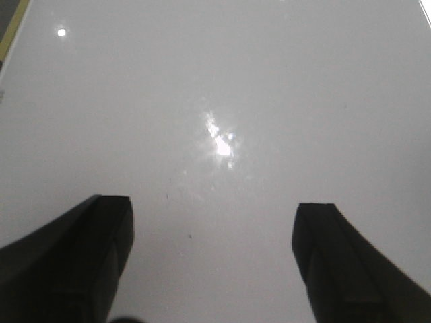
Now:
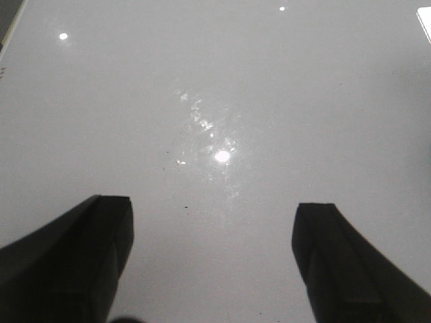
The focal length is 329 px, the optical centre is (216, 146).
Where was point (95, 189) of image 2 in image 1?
hidden
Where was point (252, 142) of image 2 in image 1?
[255, 144]
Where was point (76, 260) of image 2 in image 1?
on the gripper
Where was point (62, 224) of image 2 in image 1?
on the gripper
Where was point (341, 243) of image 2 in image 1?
on the gripper
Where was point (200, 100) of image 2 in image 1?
[204, 99]
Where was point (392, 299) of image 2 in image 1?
on the gripper
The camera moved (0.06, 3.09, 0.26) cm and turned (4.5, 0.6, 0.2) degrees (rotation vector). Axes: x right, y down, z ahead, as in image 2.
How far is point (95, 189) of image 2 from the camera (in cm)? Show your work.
In image 1: hidden, so can't triangulate
Depth ≈ 35.4 cm
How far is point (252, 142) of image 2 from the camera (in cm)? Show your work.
In image 1: (255, 144)
Lens distortion: small
Without the rotation = (255, 144) rotated by (-4.5, -0.6, -0.2) degrees = (252, 170)
Disparity in y = 170 − 142 = 28 px
Pixels from centre = 170 − 146 = 24 px
Depth = (focal length × move down − pixels from centre × move ahead) / disparity = (329 × 3.09 − 24 × 0.26) / 28 = (1016.61 − 6.24) / 28 = 1010.37 / 28 = 36.1 cm
